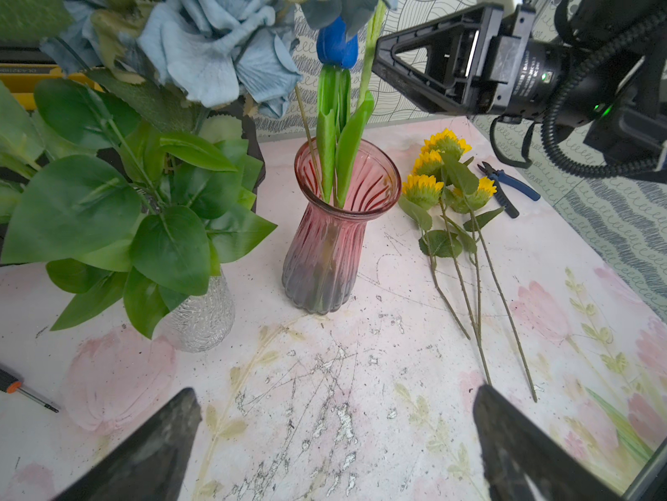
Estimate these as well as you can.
How far is the screwdriver displaced sideways from the gripper fingers?

Roughly 33.2 cm to the left.

How far is the pink vase displaced sideways from the gripper fingers?

Roughly 1.7 cm to the left.

How far is the blue tulip displaced sideways from the gripper fingers?

Roughly 0.1 cm to the right.

fingertips to the screwdriver, forward component along the gripper's pointing direction only?

12.9 cm ahead.

